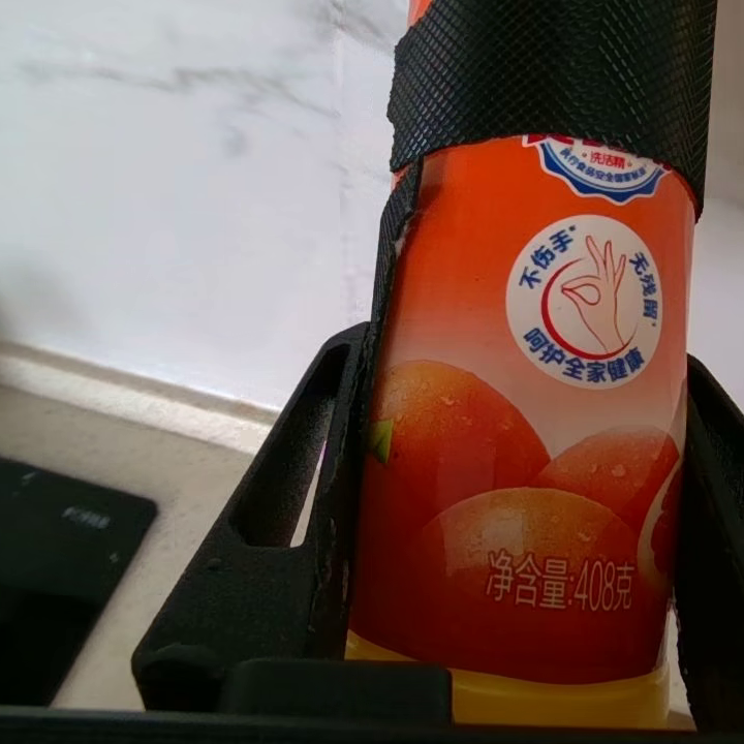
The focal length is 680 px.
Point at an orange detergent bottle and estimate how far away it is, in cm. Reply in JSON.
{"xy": [519, 528], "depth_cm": 9.2}
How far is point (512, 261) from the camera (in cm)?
9.7
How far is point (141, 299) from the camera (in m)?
0.345
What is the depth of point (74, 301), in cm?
36.0
